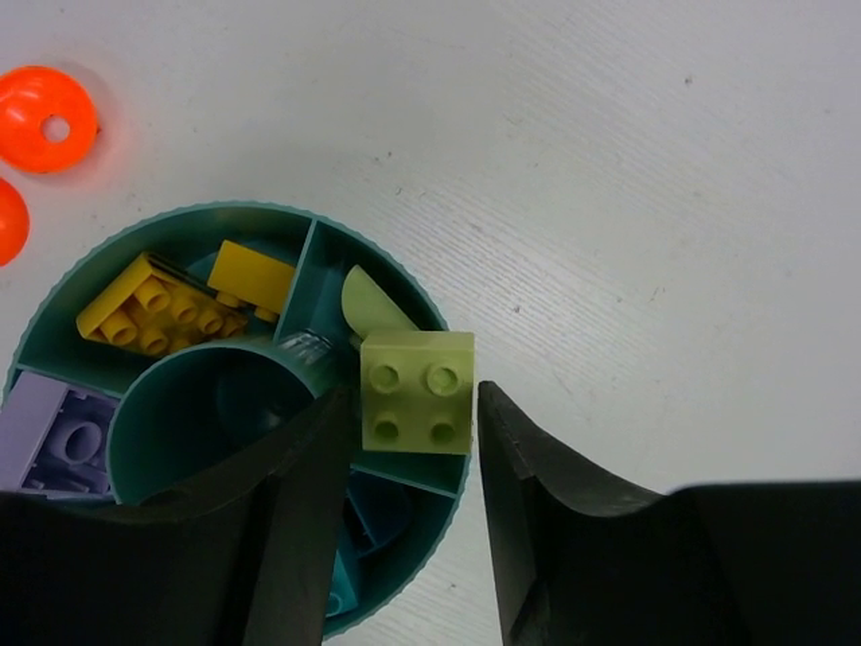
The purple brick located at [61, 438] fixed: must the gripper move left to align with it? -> yes
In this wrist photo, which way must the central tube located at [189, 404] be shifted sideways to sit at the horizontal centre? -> right
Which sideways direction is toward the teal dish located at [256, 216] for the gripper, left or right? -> left
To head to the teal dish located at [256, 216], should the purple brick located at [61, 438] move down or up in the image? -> up
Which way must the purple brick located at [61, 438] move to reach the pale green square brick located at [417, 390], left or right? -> right
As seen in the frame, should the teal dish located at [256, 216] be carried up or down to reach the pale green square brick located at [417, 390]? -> down
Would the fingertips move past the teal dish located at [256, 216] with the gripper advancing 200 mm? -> yes
